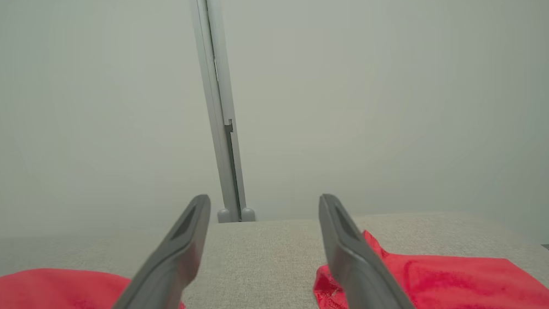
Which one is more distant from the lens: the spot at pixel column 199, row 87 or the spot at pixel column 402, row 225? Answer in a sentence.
The spot at pixel column 199, row 87 lies farther out.
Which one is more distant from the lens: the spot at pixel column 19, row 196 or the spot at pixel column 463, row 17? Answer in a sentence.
The spot at pixel column 19, row 196 lies farther out.
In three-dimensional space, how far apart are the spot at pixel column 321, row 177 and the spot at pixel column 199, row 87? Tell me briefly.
About 0.406m, straight-line.
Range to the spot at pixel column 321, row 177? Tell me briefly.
0.760m, roughly.
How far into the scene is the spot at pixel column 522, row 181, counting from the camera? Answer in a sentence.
It's 0.741m away.
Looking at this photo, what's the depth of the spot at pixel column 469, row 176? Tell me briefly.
Approximately 0.744m.
